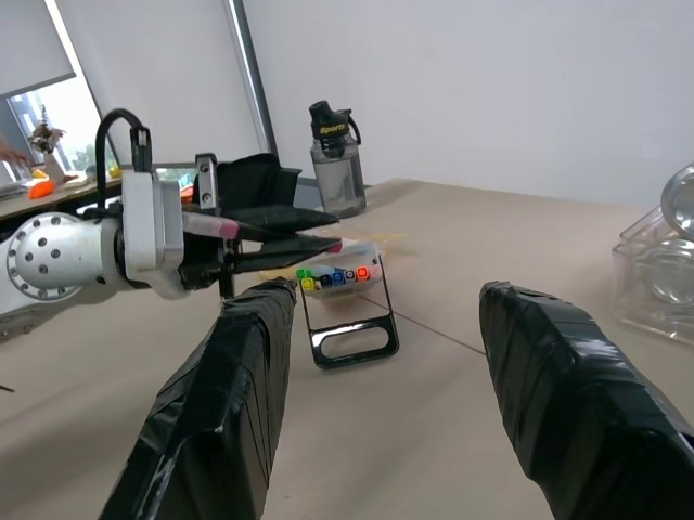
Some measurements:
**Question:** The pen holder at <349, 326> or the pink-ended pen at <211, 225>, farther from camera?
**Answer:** The pen holder

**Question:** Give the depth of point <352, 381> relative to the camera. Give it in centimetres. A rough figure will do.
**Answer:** Around 35 centimetres

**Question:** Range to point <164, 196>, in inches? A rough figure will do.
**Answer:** Around 10 inches

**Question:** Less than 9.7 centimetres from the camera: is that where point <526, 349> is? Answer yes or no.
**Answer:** Yes

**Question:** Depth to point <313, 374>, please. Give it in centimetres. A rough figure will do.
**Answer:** Around 37 centimetres

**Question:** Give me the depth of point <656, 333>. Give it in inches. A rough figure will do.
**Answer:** Around 13 inches

